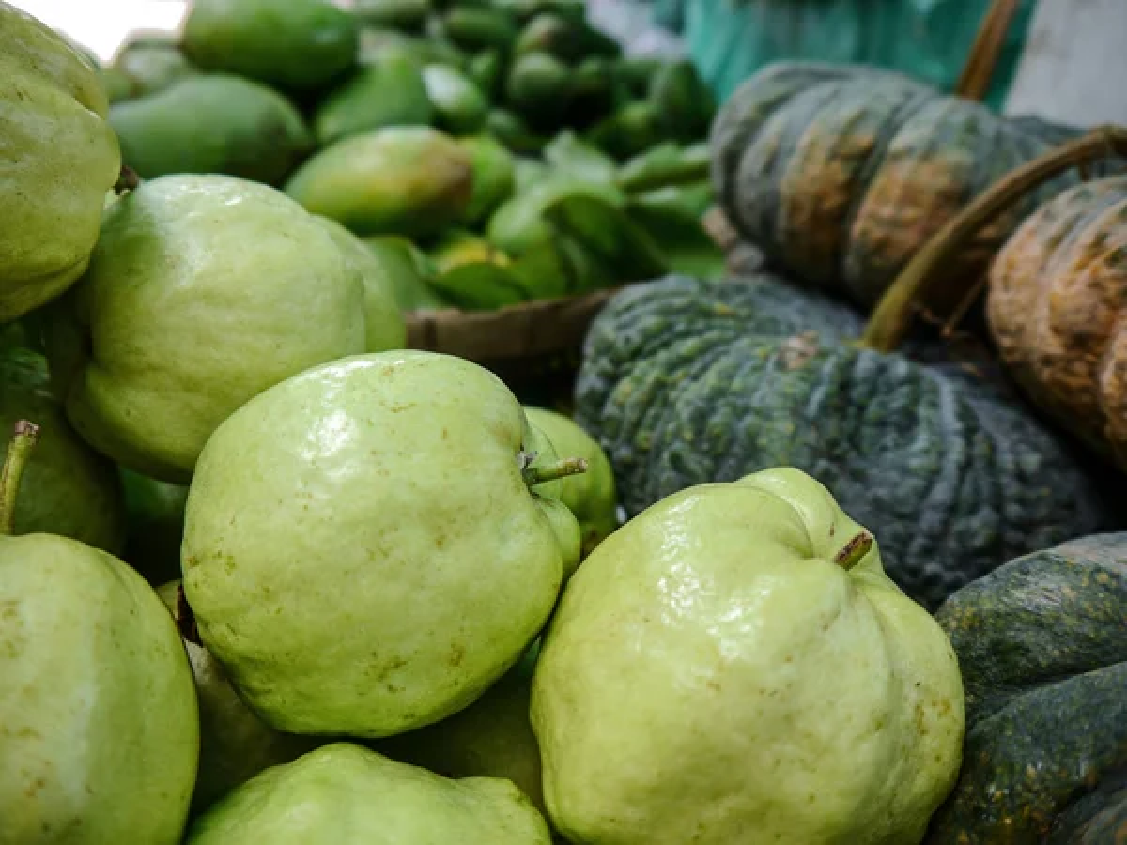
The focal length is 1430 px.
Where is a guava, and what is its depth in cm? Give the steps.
Location: (376, 541)
Endpoints: (230, 676), (519, 410)
Size in the image = √((519 − 230)² + (676 − 410)²) = 393 px
Actual size ≈ 10.2 cm
Depth = focal length × actual size ÷ size in the image = 1430 × 10.2 ÷ 393 = 37.1 cm
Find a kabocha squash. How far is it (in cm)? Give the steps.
Location: (825, 425)
Endpoints: (588, 338), (1099, 522)
Size in the image = √((1099 − 588)² + (522 − 338)²) = 543 px
Actual size ≈ 19.9 cm
Depth = focal length × actual size ÷ size in the image = 1430 × 19.9 ÷ 543 = 52.4 cm
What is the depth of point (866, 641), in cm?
36.4
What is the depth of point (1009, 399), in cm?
54.2
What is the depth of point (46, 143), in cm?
37.7
